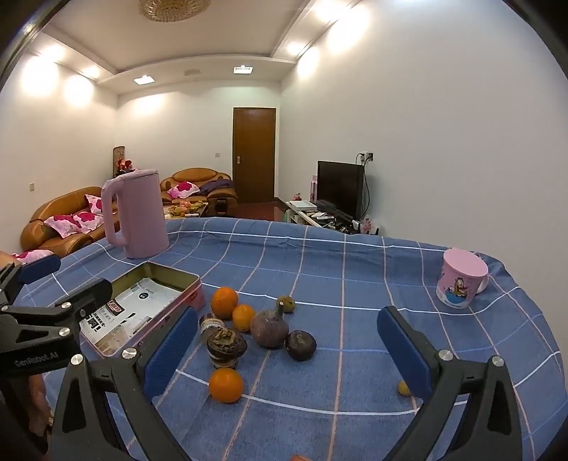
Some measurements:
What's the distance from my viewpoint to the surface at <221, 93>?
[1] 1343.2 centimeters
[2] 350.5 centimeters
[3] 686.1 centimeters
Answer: 2
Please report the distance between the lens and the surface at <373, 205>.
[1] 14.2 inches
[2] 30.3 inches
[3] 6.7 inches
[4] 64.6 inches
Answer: 4
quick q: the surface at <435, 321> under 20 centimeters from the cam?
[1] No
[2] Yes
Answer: 1
